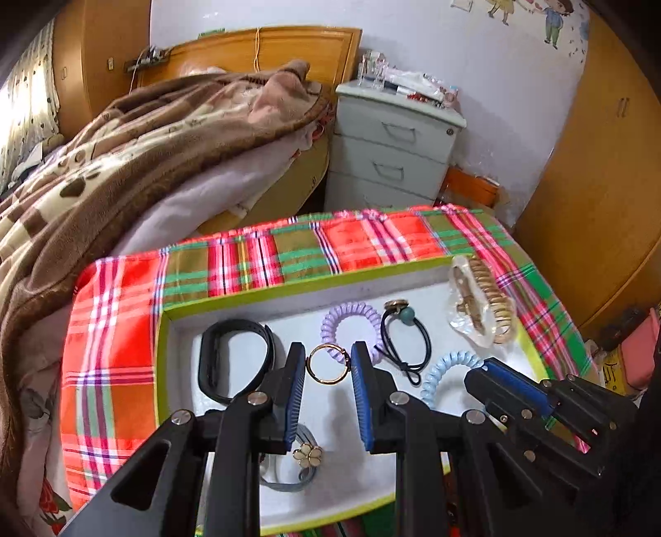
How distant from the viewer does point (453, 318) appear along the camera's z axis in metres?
0.202

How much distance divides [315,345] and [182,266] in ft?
0.460

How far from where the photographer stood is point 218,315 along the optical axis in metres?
0.170

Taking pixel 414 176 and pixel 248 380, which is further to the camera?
pixel 414 176

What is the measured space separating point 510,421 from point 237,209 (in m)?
0.507

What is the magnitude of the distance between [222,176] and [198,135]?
114 mm

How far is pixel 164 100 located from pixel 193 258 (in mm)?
1028

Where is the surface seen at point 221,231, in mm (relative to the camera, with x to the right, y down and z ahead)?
(-196, -97, 435)

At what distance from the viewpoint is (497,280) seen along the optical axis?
0.823ft

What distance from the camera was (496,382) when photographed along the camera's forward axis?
0.356 feet

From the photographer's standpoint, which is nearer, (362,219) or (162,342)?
(162,342)

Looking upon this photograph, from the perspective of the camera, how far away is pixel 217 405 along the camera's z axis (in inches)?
5.69

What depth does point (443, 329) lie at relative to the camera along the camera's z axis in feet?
0.657

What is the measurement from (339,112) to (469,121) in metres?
0.693

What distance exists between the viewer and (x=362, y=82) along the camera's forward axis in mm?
595

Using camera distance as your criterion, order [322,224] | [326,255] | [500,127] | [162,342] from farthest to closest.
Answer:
[500,127] > [322,224] > [326,255] > [162,342]

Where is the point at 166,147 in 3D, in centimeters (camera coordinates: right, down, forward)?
(-27.9, -23.7, 32.9)

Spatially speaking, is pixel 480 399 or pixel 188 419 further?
pixel 480 399

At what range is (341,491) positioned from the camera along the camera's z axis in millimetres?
118

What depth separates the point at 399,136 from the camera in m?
0.653

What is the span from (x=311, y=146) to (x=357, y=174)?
0.190m

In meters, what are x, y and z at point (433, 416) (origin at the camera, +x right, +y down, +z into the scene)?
(0.034, 0.042, 0.068)

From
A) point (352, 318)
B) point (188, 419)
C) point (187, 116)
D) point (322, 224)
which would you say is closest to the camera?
point (188, 419)
